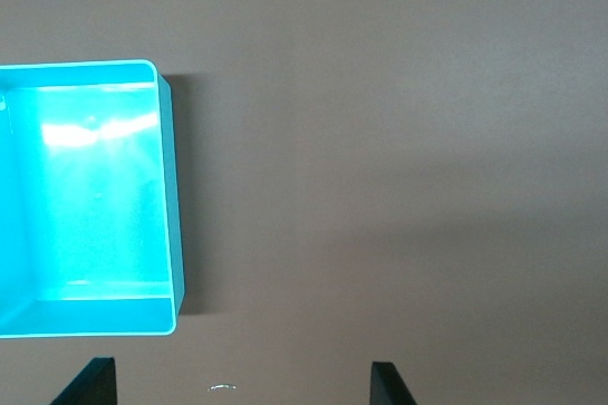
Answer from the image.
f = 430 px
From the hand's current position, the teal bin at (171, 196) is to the left.
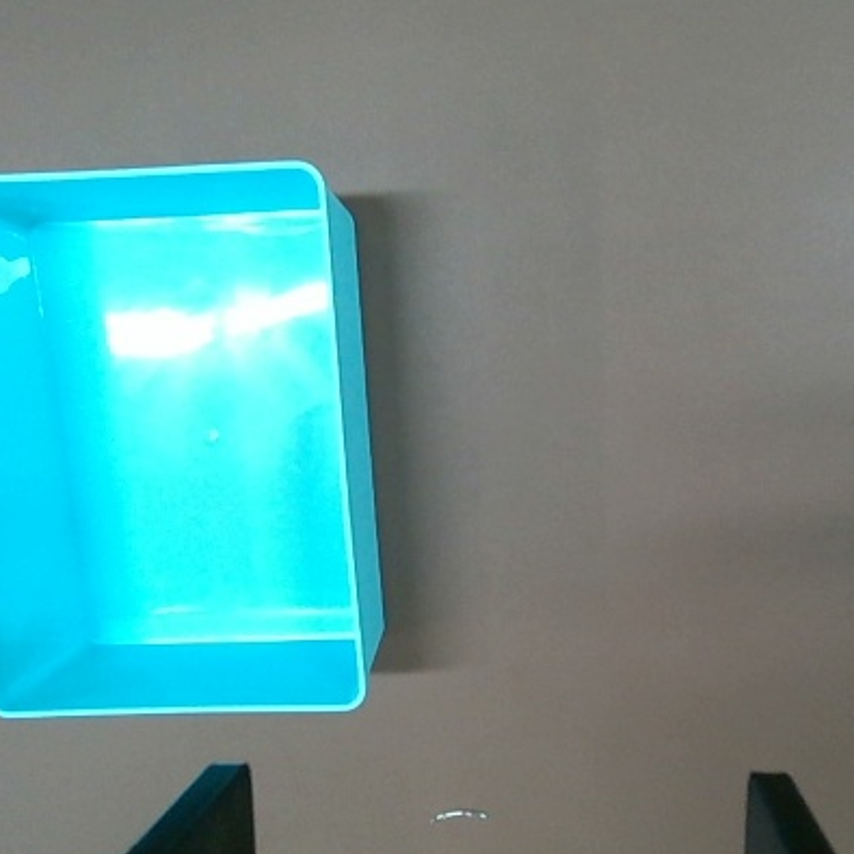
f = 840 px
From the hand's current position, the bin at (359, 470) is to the left.
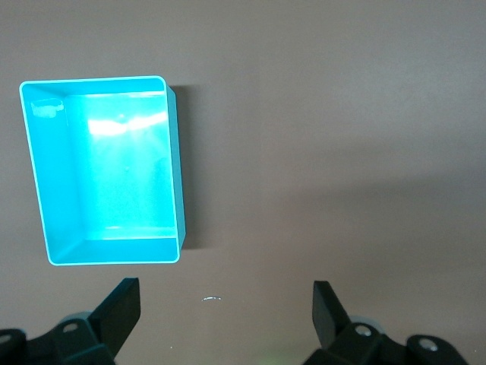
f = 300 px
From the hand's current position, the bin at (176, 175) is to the left.
